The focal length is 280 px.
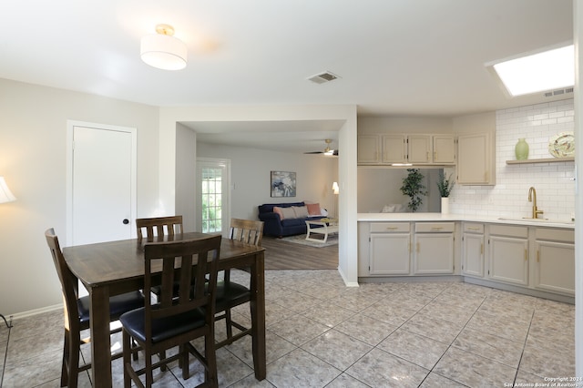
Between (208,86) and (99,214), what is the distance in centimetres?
190

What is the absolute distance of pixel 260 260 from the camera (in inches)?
77.7

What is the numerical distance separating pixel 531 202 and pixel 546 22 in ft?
8.59

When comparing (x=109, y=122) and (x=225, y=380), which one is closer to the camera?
(x=225, y=380)

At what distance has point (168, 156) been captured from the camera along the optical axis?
3650mm

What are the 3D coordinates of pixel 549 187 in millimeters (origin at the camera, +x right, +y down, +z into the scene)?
(3262, -86, 3580)

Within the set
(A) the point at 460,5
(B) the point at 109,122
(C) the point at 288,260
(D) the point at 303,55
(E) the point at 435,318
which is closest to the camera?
(A) the point at 460,5

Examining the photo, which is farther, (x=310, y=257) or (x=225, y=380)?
(x=310, y=257)

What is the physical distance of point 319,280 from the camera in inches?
156

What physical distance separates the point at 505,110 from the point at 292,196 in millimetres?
5901

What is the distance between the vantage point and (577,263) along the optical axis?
1130 mm

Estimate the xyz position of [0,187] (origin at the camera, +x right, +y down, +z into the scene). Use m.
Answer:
(-2.53, -0.06, 2.46)

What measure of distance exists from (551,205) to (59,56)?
5456mm

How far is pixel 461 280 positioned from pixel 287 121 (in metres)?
3.17

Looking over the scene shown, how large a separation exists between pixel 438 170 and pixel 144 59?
4.59m

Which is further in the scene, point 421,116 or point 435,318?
point 421,116

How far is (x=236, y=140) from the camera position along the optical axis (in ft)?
21.1

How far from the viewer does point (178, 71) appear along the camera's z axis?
8.66 ft

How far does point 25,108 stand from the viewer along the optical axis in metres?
2.82

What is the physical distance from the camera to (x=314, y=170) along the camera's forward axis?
31.4 ft

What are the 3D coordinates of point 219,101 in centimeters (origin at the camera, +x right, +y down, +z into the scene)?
(-89, -114, 350)

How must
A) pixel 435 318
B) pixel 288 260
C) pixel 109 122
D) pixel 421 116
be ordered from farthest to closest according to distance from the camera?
pixel 288 260 > pixel 421 116 > pixel 109 122 > pixel 435 318

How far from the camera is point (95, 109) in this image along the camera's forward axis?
10.5ft
